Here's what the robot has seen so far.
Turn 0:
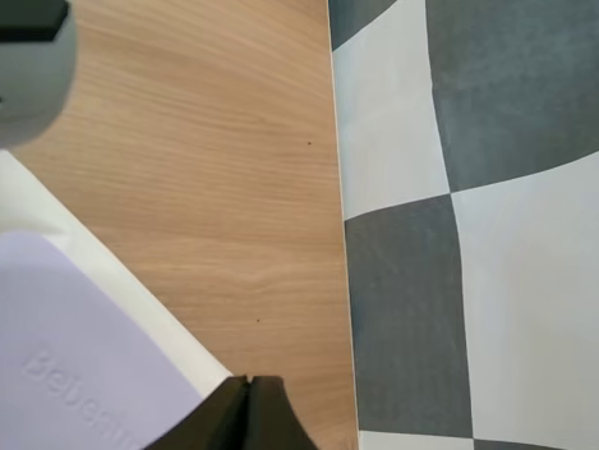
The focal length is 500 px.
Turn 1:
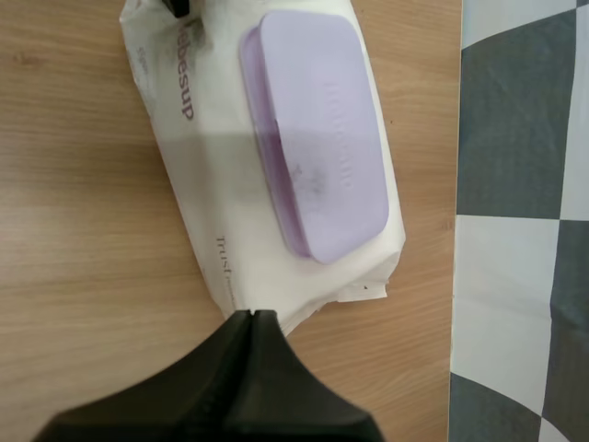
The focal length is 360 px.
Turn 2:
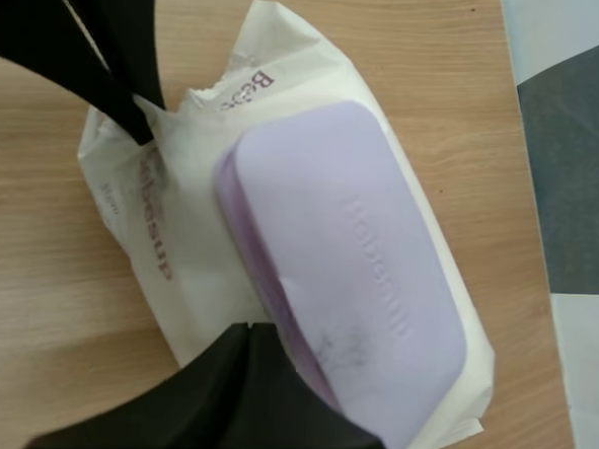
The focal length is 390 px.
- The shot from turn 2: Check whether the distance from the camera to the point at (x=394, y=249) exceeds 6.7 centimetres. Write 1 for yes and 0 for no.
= 1
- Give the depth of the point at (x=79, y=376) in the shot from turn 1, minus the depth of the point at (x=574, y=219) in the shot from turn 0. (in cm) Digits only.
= -6.1
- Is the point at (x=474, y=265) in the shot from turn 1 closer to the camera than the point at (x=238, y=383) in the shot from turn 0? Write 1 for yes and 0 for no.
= 0
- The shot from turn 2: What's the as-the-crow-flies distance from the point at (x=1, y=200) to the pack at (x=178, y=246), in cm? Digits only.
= 10.1
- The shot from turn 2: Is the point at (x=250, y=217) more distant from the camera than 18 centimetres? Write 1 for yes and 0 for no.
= 0
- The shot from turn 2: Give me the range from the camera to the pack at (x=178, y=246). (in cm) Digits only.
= 12.4
